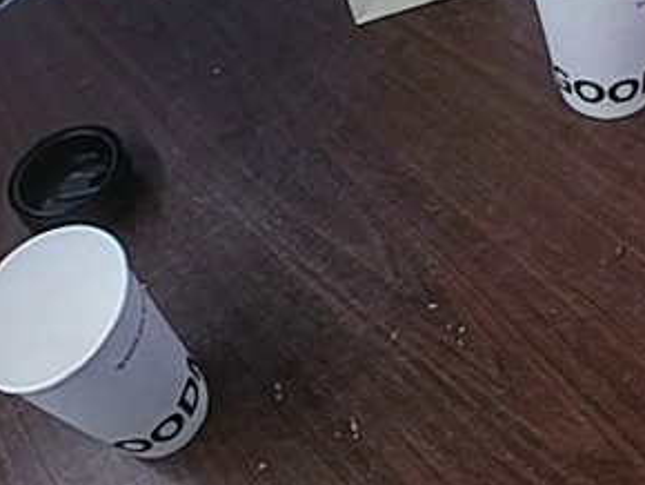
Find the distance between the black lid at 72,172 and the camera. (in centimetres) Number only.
52.6
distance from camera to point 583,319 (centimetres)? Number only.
35.7
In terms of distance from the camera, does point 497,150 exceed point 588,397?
Yes
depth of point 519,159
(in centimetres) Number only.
42.9
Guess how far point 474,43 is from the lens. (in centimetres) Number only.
49.9
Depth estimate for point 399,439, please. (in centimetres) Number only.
35.2
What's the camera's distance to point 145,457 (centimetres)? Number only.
38.7
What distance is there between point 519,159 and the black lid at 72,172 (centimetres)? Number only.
31.2
